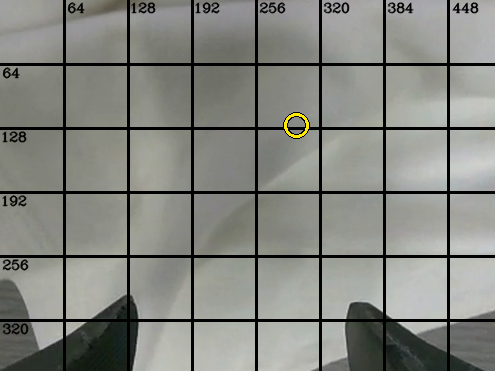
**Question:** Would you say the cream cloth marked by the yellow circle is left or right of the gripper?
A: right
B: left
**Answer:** A

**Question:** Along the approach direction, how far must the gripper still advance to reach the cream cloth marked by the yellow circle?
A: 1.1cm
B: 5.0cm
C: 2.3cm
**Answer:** B

